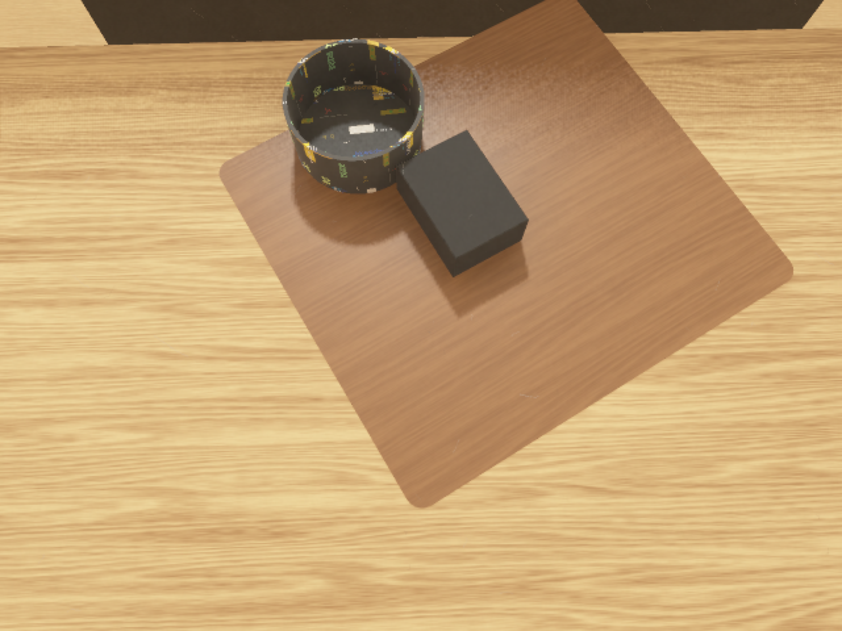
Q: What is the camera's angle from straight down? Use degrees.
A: 18
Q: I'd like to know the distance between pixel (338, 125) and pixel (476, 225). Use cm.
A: 14.7
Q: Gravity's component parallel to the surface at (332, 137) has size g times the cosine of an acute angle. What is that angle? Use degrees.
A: 90
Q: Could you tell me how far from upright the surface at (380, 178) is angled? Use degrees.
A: 2
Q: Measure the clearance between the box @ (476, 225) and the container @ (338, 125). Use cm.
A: 0.4
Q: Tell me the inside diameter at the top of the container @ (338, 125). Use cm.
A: 9.4
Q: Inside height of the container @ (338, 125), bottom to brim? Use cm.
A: 4.8
